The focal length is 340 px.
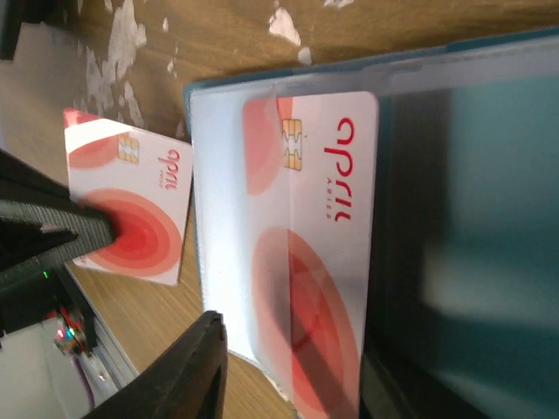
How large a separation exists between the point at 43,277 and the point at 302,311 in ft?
1.321

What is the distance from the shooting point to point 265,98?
91mm

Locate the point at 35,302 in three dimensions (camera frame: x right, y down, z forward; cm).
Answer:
(-27.5, 10.2, 37.8)

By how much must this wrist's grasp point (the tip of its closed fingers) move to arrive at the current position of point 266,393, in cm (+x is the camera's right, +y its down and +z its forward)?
(-0.7, 4.6, 5.1)

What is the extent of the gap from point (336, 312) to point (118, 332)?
27.9cm

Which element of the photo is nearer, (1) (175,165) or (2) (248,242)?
(2) (248,242)

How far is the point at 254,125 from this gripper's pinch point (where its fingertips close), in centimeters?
5.8

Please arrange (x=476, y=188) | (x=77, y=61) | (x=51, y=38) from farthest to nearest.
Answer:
(x=51, y=38) > (x=77, y=61) > (x=476, y=188)

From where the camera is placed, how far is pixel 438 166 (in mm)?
75

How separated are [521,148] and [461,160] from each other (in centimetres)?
1.1

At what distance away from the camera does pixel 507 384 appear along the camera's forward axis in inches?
2.95

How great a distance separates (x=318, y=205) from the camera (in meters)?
0.078

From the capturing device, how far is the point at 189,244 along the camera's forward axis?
6.54 inches

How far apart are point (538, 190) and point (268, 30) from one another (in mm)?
81

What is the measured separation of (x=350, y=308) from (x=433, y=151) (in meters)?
0.039

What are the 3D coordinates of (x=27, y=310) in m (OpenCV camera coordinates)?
(-0.280, 0.110, 0.374)

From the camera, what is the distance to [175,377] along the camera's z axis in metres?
0.061

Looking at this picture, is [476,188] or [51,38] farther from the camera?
[51,38]

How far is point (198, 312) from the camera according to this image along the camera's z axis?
17.6 cm

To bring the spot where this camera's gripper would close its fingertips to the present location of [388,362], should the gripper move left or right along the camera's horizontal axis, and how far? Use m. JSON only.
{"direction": "right", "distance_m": 0.020}

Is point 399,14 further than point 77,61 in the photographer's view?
No

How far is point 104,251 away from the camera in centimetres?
16.9

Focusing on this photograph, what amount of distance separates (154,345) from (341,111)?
0.226 metres

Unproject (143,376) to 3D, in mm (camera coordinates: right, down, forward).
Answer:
(-24, 29, 60)

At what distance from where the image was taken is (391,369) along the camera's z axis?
62mm

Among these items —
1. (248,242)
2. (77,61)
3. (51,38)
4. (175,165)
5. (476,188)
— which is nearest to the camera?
(476,188)

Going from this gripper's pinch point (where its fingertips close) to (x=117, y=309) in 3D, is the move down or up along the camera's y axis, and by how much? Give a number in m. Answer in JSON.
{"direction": "down", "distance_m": 0.049}
